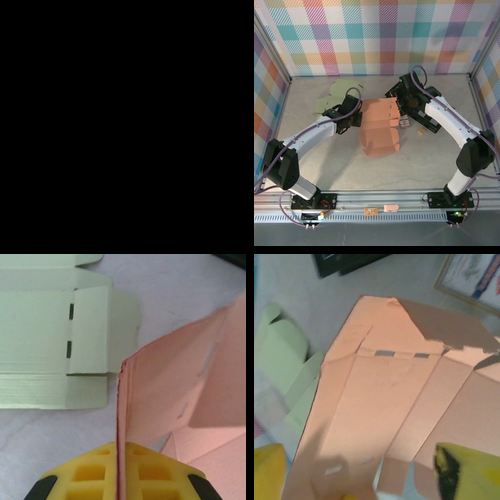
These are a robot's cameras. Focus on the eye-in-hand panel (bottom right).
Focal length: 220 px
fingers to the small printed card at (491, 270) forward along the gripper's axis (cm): 14.2
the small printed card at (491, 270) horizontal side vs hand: right
